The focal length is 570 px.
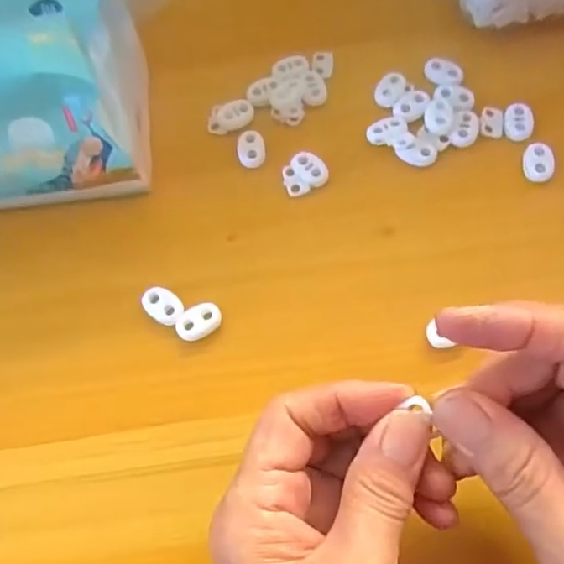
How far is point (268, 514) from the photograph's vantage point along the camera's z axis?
0.187m

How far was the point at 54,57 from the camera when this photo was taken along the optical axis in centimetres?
25.0

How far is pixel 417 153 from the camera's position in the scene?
30.8cm

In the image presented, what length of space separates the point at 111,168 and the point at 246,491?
17.3 cm

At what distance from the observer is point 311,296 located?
0.289 meters

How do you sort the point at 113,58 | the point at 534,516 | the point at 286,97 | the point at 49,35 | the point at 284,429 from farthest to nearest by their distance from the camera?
the point at 286,97
the point at 113,58
the point at 49,35
the point at 284,429
the point at 534,516

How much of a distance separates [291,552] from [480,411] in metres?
0.076

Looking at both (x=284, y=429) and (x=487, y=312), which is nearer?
(x=487, y=312)

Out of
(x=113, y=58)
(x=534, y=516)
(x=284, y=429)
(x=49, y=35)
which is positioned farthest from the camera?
(x=113, y=58)

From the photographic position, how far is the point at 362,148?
316mm

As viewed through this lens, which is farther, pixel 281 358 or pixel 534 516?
pixel 281 358

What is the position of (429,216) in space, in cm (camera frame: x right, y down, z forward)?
(7.6, -3.4, 29.8)

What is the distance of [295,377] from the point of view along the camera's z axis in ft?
0.925

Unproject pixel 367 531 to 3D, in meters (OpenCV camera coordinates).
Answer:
(0.027, 0.078, 0.179)

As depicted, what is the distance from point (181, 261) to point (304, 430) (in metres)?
0.128

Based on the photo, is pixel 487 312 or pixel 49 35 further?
pixel 49 35

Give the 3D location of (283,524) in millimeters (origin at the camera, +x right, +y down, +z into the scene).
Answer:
(0, 79, 187)

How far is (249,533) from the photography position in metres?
0.183

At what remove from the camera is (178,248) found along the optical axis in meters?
0.300

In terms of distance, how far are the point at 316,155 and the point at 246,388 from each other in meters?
0.129

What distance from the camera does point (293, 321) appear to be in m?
0.286

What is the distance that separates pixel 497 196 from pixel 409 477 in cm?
16.9
